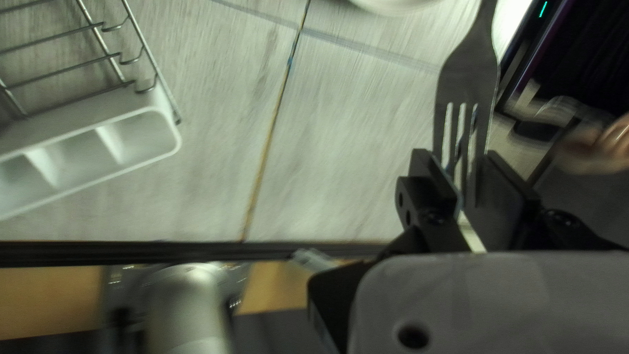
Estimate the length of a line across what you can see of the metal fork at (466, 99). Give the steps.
True span ≈ 2.6 cm
Edge pixels: (436, 94), (493, 104)
Apparent span = √((493 − 436)² + (104 − 94)²) = 58 px
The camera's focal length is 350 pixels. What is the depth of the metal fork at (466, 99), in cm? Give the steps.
Depth = focal length × true span / apparent span = 350 × 2.6 / 58 = 15.7 cm
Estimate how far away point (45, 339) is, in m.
0.46
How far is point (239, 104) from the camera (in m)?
0.40
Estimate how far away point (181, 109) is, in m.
0.38
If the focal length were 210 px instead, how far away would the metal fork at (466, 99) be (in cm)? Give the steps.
Depth = focal length × true span / apparent span = 210 × 2.6 / 58 = 9.4 cm
